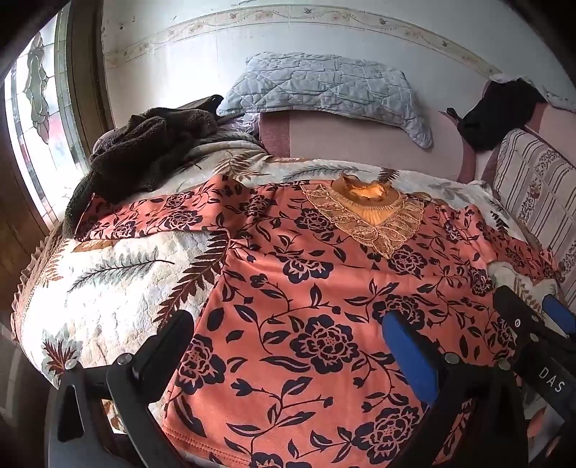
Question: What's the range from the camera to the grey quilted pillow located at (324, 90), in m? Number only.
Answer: 0.466

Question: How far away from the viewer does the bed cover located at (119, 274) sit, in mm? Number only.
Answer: 285

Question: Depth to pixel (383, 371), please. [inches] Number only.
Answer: 7.8

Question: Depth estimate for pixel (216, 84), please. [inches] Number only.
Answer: 28.0

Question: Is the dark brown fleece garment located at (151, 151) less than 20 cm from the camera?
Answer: no

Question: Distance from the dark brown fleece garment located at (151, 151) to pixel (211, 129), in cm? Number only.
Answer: 21.0

